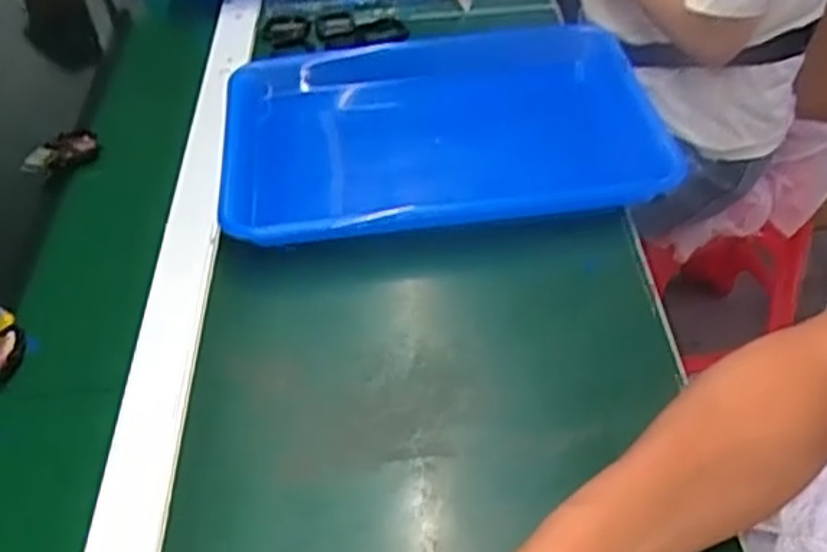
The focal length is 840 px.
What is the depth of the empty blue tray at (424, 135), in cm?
67.8
